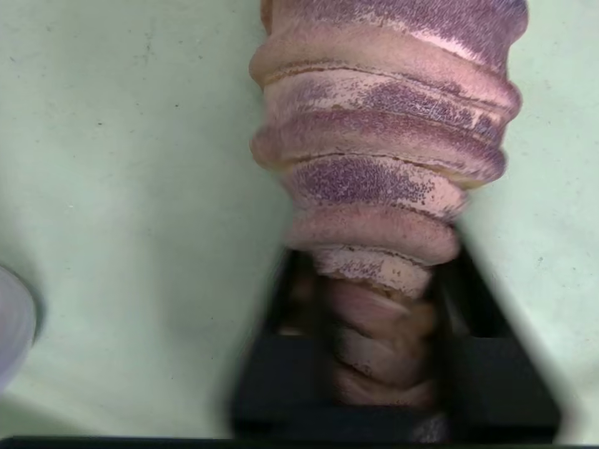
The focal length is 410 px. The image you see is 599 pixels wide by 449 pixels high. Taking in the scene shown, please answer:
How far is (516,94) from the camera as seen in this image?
8.4 cm

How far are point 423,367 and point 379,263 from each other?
0.023 meters

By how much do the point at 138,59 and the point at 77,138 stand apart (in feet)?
0.095

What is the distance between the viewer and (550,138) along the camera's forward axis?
12.1cm

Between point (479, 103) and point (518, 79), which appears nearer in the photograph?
point (479, 103)

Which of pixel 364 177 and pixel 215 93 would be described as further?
pixel 215 93

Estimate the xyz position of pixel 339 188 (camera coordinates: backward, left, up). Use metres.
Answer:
(-0.079, -0.008, 0.007)

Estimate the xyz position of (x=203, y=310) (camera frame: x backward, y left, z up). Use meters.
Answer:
(-0.128, 0.029, -0.027)

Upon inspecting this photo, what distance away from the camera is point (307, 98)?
0.082 meters

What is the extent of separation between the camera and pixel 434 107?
3.09 inches

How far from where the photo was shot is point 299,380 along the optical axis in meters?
0.064

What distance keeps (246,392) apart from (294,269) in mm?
28

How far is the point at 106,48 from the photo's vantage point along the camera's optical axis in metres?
0.120

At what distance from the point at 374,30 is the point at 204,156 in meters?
0.065

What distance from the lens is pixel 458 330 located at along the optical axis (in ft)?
0.234

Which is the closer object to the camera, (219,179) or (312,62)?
(312,62)

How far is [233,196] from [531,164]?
0.307 feet

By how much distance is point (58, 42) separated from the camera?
12.0 centimetres

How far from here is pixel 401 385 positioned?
0.254 feet

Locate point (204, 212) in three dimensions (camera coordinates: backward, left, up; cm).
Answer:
(-12.5, 2.8, 0.4)
